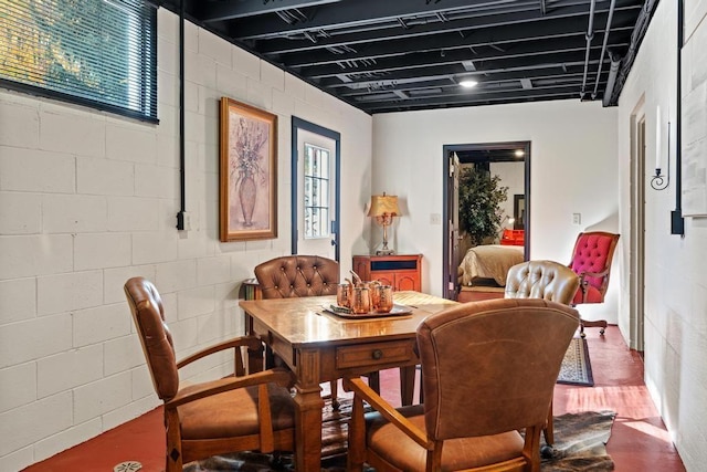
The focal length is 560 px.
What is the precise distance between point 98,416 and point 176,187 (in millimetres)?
1441

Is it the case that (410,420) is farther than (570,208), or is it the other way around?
(570,208)

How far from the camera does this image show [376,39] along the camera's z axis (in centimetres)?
426

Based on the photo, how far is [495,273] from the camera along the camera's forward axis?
7.64 metres

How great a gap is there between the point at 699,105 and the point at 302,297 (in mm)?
2198

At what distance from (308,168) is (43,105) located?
3032mm

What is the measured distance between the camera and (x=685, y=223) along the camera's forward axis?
8.93 ft

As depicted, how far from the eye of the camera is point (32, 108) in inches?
103

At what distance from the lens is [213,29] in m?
3.97

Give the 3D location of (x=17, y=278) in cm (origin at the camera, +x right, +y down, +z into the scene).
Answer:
(-156, 19, 258)

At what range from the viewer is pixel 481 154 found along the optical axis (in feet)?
33.9

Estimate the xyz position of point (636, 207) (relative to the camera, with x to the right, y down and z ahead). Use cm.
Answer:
(251, -25, 493)

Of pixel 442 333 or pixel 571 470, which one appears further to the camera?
pixel 571 470

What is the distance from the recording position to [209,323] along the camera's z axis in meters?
3.97

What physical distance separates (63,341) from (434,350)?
2.10 meters

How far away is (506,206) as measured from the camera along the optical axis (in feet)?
39.7

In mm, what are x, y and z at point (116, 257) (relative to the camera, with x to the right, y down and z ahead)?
(-1340, 119, 3141)

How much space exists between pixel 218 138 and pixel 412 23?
165 cm

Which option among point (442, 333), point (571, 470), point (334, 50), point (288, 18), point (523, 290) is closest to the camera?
point (442, 333)

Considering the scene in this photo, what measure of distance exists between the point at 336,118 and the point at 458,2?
2710 millimetres

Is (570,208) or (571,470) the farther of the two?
(570,208)

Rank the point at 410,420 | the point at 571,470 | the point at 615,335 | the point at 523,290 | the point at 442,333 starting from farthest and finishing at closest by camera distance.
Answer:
the point at 615,335 → the point at 523,290 → the point at 571,470 → the point at 410,420 → the point at 442,333

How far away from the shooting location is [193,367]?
383cm
